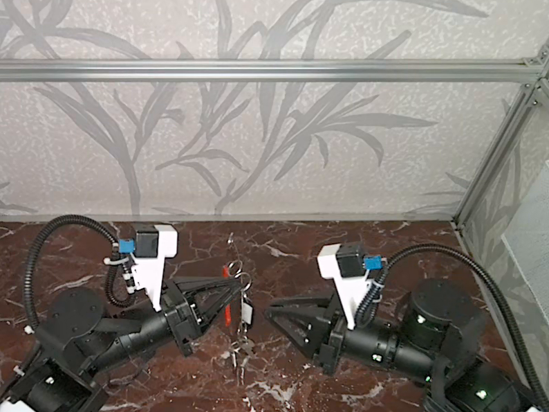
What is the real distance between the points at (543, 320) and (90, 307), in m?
0.74
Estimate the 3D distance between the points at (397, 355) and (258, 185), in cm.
72.9
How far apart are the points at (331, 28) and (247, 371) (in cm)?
65.9
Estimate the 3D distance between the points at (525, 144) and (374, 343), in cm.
77.1
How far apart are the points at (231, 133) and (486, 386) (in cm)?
75.7
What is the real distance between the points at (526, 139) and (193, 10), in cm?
73.3
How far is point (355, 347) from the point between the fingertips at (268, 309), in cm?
11.6
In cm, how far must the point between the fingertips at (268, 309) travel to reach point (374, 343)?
13.3
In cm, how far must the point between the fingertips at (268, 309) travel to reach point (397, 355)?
16.0
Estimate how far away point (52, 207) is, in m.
1.27
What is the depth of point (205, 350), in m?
1.01
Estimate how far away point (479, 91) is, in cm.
103.7
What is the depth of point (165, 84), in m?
1.02
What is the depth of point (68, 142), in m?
1.12
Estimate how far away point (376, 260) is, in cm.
54.5
